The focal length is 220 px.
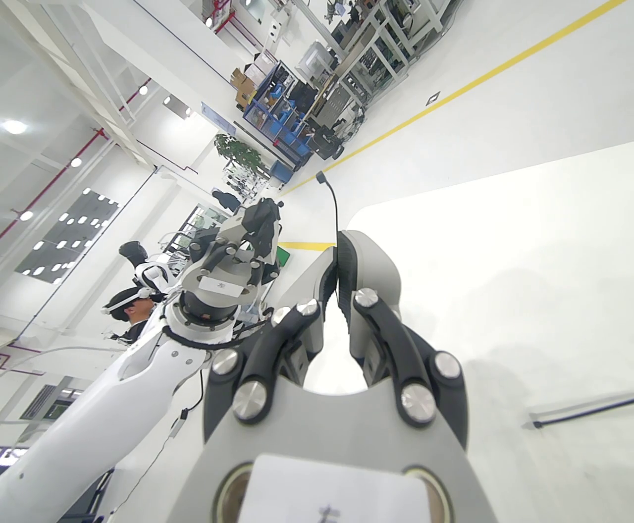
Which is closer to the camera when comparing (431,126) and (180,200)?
(431,126)

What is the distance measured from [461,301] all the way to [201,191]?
7.025 metres

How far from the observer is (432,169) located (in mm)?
1603

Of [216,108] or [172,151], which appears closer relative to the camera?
[216,108]

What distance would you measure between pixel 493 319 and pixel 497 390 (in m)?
0.066

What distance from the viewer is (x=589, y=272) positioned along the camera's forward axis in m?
0.201

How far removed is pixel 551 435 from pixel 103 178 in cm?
786.4

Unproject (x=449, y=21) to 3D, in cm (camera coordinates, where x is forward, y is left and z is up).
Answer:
(288.6, -148.2, 292.0)

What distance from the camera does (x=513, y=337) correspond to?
0.216 metres

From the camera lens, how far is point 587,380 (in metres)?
0.169

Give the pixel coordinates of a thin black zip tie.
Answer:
[335,203]

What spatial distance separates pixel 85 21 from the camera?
133.16 inches

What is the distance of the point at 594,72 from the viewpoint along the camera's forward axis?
1.062 metres

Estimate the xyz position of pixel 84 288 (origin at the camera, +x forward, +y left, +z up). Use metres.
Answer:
(4.943, 5.633, -0.986)

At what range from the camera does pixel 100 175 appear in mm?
5246

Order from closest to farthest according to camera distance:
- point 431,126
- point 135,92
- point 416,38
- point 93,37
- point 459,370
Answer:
point 459,370 < point 431,126 < point 416,38 < point 93,37 < point 135,92

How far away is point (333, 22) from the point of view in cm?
354.8

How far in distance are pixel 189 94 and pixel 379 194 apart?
426.1cm
